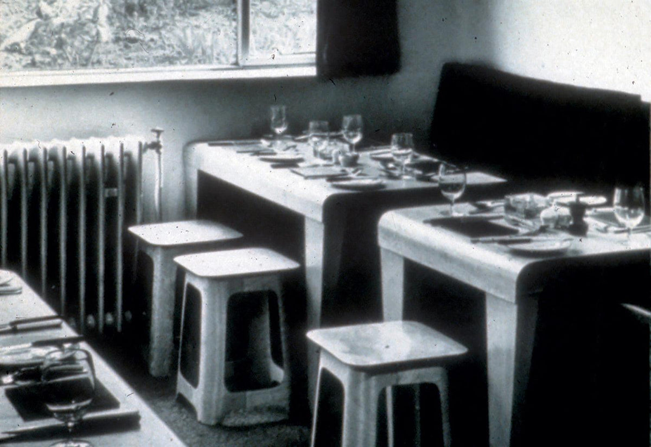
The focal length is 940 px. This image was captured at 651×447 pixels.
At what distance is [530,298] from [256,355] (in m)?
1.44

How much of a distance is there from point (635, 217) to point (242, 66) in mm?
2205

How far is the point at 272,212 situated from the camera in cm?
402

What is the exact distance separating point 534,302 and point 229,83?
2227mm

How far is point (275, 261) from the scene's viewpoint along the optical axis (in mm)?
3117

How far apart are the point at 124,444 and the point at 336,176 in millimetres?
1910

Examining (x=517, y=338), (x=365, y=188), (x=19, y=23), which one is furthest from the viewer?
(x=19, y=23)

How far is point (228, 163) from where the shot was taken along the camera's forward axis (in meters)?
3.65

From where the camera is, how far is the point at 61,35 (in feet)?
12.4

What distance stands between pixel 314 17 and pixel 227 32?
0.43 m

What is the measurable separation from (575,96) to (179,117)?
64.4 inches

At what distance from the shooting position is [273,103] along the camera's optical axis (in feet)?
13.9

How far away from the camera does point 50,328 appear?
1949 mm

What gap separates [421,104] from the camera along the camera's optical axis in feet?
15.0

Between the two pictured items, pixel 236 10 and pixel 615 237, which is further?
pixel 236 10

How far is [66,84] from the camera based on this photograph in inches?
148

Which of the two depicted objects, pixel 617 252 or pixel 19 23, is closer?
pixel 617 252

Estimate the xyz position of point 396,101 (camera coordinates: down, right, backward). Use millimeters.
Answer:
(-589, 341, -4535)

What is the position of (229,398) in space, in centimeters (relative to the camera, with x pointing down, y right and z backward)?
(57, -31, -303)

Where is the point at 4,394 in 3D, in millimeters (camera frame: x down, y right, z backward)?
(293, -550, -1612)

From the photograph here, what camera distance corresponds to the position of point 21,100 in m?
3.70

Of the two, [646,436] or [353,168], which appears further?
[353,168]

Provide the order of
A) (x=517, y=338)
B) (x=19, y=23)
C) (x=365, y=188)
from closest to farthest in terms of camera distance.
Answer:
(x=517, y=338)
(x=365, y=188)
(x=19, y=23)
